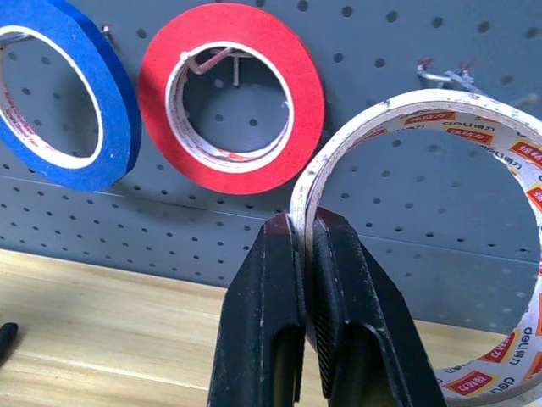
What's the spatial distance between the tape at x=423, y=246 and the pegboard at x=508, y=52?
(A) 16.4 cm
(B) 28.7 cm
A
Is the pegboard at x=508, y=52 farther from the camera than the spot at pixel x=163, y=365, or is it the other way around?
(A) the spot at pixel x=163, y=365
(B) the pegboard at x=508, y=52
A
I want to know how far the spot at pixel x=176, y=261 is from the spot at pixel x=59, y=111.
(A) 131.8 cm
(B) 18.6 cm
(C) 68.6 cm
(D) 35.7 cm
B
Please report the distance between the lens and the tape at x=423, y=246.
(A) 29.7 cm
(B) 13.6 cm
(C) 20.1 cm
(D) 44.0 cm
A
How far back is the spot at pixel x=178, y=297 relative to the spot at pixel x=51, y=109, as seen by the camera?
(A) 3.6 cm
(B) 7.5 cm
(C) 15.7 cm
B
